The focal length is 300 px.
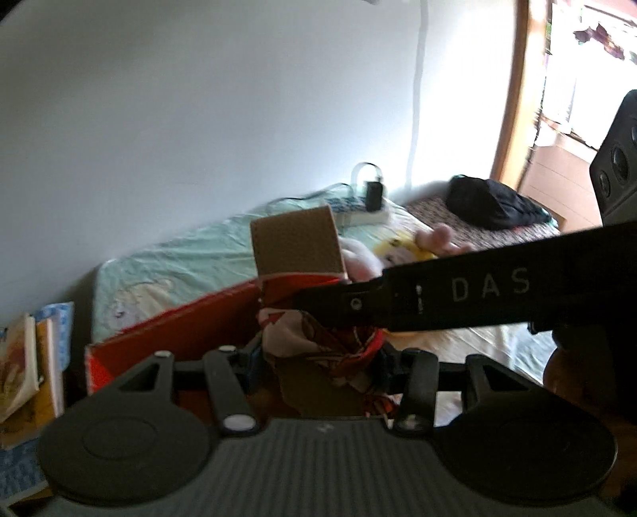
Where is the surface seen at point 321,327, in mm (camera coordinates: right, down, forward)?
(-3, 26, 121)

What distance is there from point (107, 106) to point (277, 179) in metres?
0.456

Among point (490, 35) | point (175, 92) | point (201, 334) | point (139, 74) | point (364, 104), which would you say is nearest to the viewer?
point (201, 334)

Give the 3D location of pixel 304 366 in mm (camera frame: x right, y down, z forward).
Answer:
(-10, 44, 121)

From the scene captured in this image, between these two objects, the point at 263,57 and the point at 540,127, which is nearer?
the point at 263,57

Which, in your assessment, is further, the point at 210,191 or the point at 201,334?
the point at 210,191

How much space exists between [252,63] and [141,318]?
0.558 meters

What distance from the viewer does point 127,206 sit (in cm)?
52.8

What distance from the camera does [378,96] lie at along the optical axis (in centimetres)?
74.2

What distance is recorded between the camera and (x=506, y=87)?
3.413ft

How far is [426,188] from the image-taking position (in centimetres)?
109.3

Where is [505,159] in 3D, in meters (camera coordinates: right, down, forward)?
(0.903, -0.536, 1.251)

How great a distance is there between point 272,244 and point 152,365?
8.4cm

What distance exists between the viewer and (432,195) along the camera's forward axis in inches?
44.36

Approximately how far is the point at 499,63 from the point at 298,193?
111.2 cm

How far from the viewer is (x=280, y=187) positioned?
74.0cm

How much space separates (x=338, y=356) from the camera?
0.381ft

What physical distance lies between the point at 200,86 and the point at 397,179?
0.704 m

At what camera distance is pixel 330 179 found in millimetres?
817

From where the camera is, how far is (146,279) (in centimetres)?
51.5

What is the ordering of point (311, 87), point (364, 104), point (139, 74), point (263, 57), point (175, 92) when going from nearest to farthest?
1. point (139, 74)
2. point (175, 92)
3. point (263, 57)
4. point (311, 87)
5. point (364, 104)

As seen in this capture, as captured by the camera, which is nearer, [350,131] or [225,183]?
[225,183]

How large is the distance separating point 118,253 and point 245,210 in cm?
33.8
